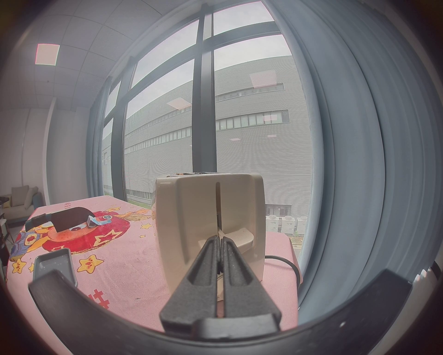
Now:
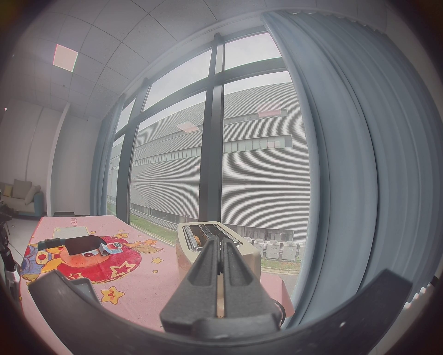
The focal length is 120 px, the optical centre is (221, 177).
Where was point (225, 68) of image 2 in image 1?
[215, 33]
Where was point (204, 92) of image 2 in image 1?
[192, 61]
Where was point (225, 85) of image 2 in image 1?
[215, 51]
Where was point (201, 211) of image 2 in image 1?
hidden
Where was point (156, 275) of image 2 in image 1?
[142, 239]
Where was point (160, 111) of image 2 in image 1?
[148, 85]
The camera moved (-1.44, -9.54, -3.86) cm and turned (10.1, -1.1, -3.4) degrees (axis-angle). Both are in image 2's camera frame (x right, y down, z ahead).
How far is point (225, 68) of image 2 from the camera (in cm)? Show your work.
Same point in image 1: (215, 33)
Lens distortion: too large to triangulate
Estimated depth ≈ 88.3 cm
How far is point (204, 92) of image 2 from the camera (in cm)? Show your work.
Same point in image 1: (192, 61)
Lens distortion: too large to triangulate
Estimated depth ≈ 98.1 cm
